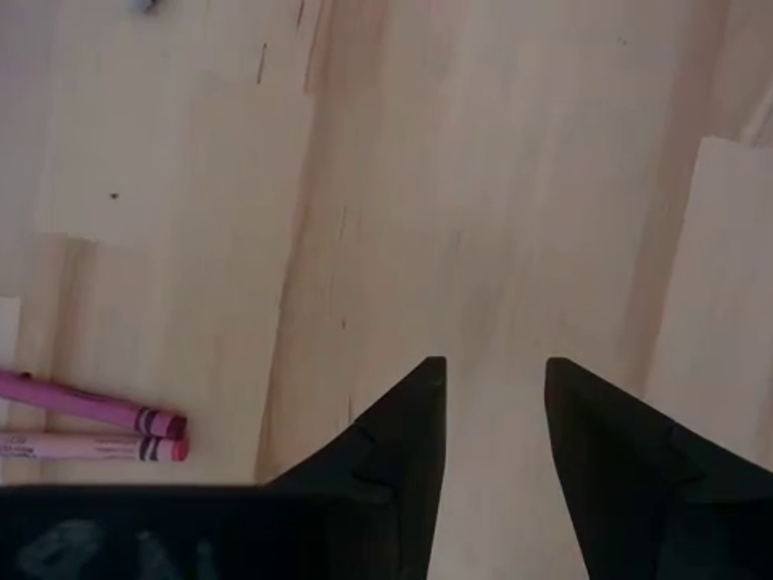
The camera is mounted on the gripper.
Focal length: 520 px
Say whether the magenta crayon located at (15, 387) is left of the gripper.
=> yes
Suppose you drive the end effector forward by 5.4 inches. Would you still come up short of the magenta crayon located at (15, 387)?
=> no
